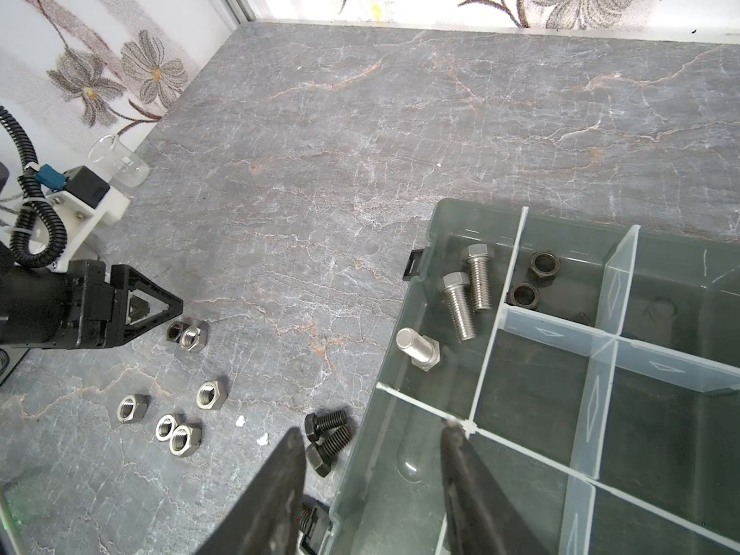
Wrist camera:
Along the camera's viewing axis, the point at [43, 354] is 410 mm out.
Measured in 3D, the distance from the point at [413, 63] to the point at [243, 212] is 284 mm.
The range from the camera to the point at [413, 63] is 403 mm.
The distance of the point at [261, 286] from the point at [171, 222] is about 200 mm.
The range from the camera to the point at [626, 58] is 309 mm.
